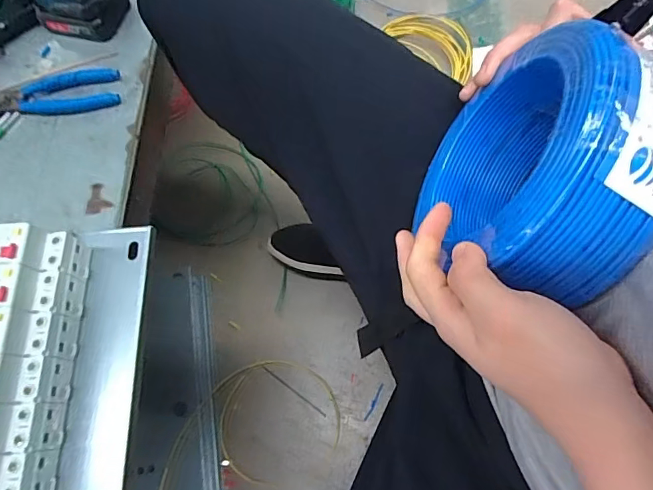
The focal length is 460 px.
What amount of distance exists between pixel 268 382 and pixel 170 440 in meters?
0.19

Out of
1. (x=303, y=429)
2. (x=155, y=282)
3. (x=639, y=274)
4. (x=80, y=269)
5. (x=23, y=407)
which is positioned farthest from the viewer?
(x=155, y=282)

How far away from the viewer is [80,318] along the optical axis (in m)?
0.44

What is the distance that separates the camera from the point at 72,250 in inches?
16.92

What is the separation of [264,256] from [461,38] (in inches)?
27.87

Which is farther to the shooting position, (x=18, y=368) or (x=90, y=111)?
(x=90, y=111)

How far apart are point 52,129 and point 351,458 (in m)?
0.65

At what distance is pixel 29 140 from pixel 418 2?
988mm

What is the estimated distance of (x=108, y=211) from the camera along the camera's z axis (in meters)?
0.49

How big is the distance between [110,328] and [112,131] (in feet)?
0.73

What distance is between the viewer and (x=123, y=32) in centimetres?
59.1

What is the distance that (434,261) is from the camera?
0.28 meters

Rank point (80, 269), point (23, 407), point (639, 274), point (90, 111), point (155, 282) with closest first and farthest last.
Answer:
1. point (639, 274)
2. point (23, 407)
3. point (80, 269)
4. point (90, 111)
5. point (155, 282)

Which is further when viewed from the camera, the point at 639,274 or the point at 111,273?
the point at 111,273

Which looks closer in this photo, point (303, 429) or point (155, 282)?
point (303, 429)

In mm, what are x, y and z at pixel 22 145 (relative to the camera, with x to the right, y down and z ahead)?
(-337, -110, 537)

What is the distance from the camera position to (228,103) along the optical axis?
477 millimetres

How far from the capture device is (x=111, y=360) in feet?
1.44

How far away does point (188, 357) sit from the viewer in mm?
865

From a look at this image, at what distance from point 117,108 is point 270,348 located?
48.6 centimetres

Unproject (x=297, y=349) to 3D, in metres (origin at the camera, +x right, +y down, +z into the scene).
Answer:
(-0.052, 0.194, 0.854)

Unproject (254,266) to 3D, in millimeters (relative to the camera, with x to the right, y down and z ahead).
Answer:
(-142, 43, 923)

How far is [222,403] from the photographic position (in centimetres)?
83.0
